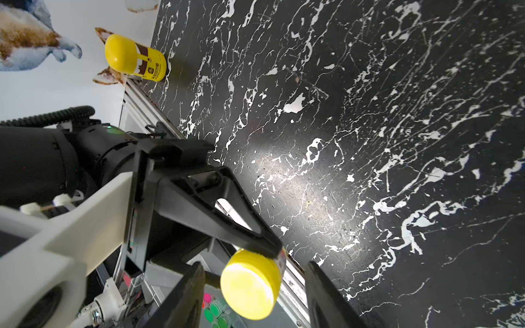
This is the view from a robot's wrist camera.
how much do i slide the jaws over and up or down so they're lined up on the mid-surface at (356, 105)
I need it in centimetres. right: 15.0 centimetres, up: 4.2 centimetres
Work out how much the end effector should move sideways and vertically to point at the yellow lid at (250, 278). I need it in centimetres. left: 0.3 centimetres, down: 0.7 centimetres
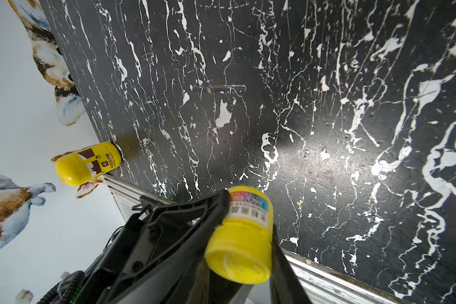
how much do i slide the jaws over and up or down so they're lined up on the mid-surface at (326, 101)
I need it in centimetres. right: 9.0 centimetres, up: 5.2 centimetres
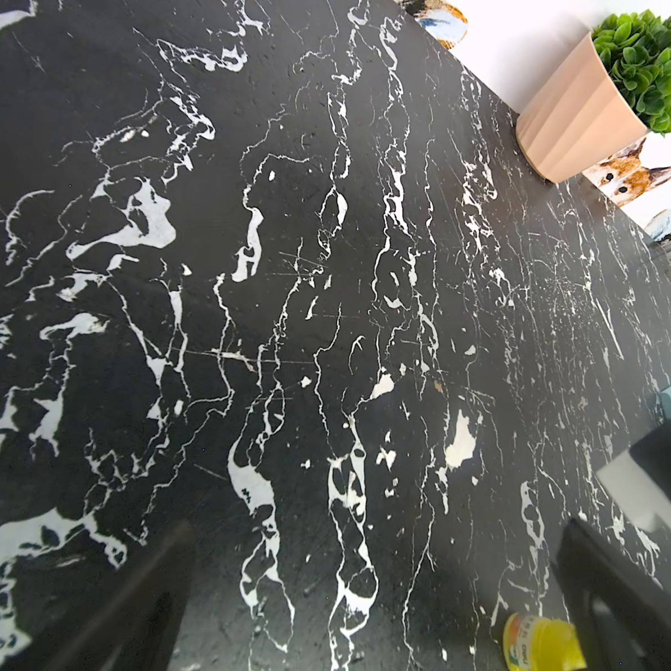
how much do i slide the jaws over and up or down so they're lined up on the paint jar
I need it in centimetres. right: 9.5 centimetres, down: 16.7 centimetres
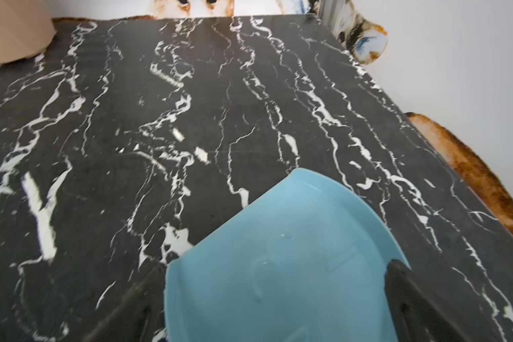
how much do i slide the jaws over and up or down so they're lined up on the blue scoop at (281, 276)
I need it in centimetres. right: 0.3 centimetres, down: 4.6 centimetres
